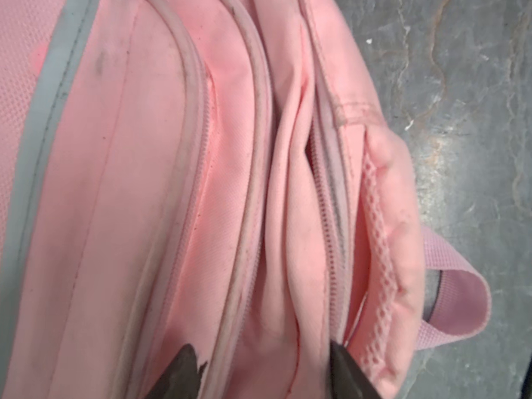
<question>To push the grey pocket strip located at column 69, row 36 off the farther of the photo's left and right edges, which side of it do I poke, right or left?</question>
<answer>Left.</answer>
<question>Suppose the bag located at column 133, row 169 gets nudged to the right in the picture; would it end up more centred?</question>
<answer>Yes.</answer>
